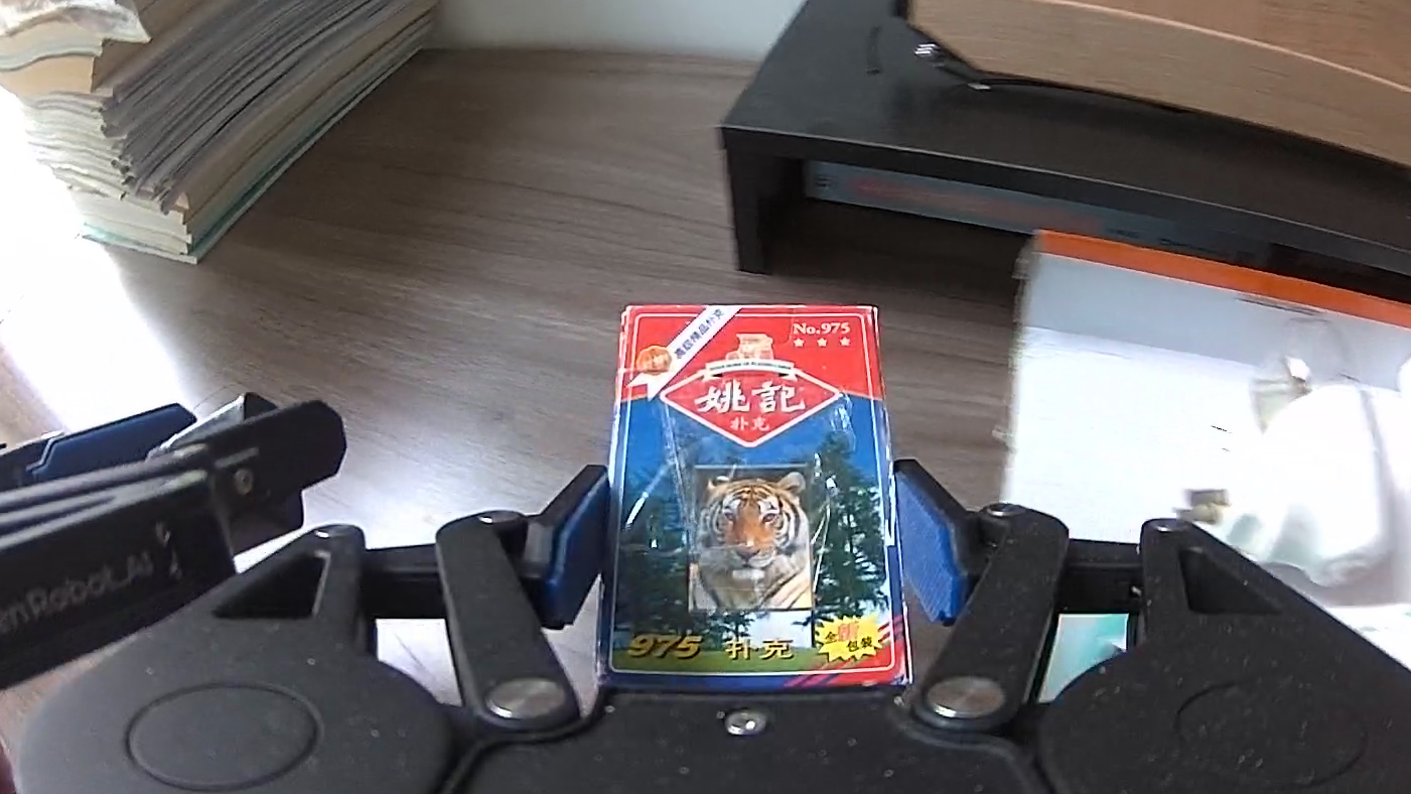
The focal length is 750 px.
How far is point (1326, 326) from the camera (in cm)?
24.2
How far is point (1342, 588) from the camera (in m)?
0.19
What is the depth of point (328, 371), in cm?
31.3
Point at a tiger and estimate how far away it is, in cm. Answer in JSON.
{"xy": [754, 546], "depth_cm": 12.4}
